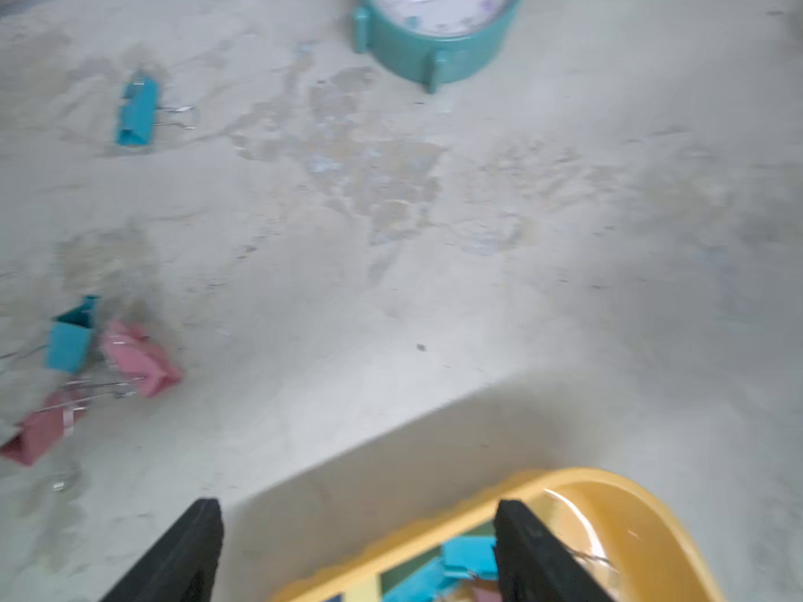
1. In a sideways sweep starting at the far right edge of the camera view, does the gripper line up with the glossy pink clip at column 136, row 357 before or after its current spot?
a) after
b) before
a
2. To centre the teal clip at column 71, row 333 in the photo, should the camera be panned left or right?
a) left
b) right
a
